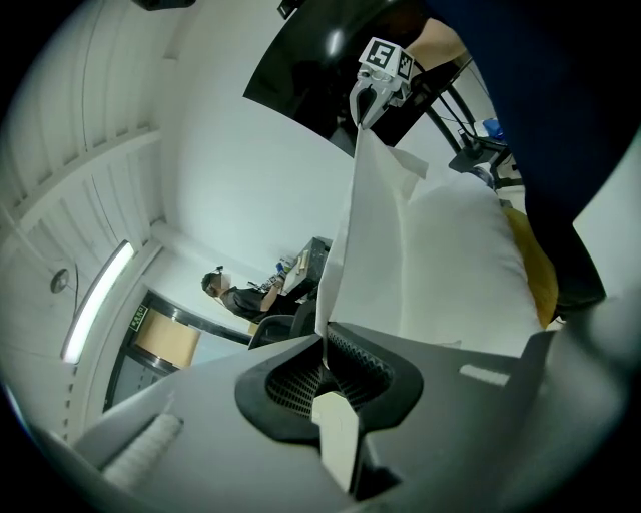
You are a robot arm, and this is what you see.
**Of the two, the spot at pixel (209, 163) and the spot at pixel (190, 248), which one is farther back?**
That's the spot at pixel (190, 248).

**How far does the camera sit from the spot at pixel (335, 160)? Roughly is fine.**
Looks like 1.0 metres.

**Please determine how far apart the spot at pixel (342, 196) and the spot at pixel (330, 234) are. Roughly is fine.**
About 0.4 metres apart.

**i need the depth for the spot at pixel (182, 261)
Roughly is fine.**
Roughly 1.7 metres.

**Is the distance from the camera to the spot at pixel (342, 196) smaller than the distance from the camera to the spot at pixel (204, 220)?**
yes

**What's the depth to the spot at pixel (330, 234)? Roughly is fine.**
Maybe 1.5 metres.

